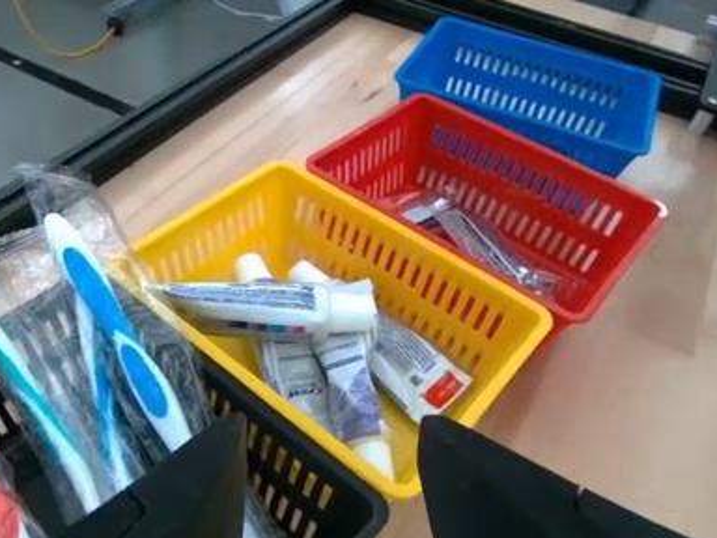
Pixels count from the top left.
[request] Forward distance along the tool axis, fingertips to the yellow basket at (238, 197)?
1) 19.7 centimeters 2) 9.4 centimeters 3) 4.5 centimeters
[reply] 1) 19.7 centimeters
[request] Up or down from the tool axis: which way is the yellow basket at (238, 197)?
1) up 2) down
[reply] 1) up
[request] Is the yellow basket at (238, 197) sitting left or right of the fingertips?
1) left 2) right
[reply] 1) left
